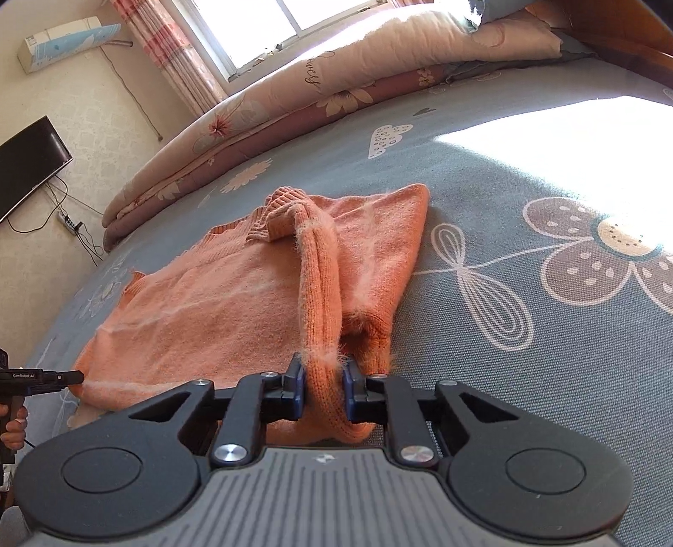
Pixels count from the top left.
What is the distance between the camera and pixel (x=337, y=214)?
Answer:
about 12.3 inches
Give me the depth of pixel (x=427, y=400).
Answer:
about 3.4 inches
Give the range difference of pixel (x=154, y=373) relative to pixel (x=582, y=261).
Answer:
about 2.6 inches
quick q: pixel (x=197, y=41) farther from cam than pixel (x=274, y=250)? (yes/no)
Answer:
yes
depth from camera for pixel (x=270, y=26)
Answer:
about 74.5 inches
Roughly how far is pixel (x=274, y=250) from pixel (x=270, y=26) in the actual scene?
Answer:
about 101.0 inches
